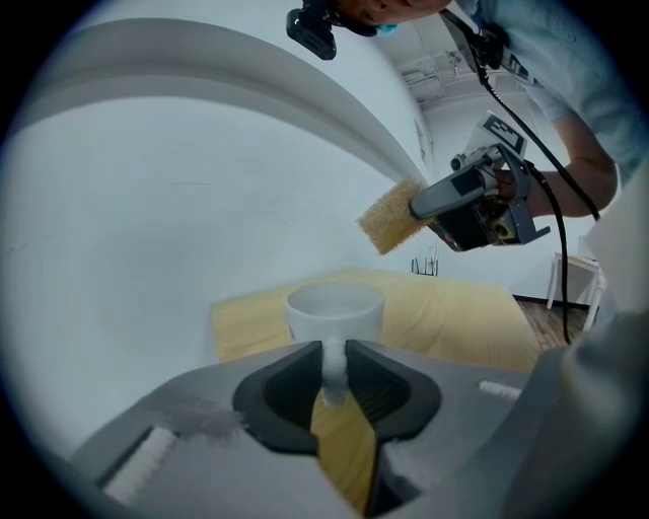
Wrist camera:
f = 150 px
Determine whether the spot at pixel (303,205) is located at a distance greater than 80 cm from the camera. no
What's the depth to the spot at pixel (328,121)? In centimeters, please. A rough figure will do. It's 54 cm away.
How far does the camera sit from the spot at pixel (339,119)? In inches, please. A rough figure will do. Depth: 22 in.
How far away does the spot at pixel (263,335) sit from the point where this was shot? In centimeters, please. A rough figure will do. 22 cm or so.
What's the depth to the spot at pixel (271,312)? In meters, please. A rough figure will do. Maybe 0.30 m.
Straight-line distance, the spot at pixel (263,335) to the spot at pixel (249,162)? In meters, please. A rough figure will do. It comes to 0.43 m.
